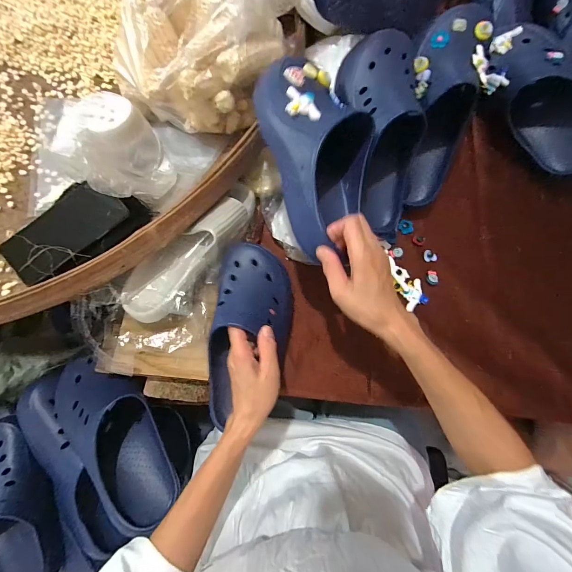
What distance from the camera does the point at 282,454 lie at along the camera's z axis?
474 millimetres

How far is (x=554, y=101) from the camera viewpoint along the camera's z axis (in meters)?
0.520

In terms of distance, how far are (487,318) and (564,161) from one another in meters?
0.316

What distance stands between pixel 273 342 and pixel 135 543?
269mm

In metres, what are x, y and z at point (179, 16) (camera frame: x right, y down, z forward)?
(-0.146, -0.372, 0.406)

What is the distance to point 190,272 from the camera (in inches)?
16.65

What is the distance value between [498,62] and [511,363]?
0.553 meters

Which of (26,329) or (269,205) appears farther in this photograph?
(26,329)

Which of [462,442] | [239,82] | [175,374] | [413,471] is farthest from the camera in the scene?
[413,471]

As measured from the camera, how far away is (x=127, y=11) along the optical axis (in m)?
0.395

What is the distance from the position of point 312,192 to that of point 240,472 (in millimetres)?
414

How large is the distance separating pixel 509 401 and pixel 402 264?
265 mm

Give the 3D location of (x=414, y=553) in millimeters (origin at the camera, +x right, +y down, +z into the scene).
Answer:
(176, 365, 410)

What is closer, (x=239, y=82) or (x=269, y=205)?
(x=239, y=82)

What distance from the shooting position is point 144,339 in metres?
0.430

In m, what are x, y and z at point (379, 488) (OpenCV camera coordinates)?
(0.143, 0.310, 0.459)

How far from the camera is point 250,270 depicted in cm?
42.3

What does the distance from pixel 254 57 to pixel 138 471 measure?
2.034 ft

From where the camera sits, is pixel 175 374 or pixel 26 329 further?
pixel 26 329

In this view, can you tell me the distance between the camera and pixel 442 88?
42.0 cm

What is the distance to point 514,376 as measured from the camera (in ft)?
1.513

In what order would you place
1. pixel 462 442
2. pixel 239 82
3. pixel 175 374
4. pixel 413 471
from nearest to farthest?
pixel 462 442 → pixel 239 82 → pixel 175 374 → pixel 413 471

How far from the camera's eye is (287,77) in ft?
1.230
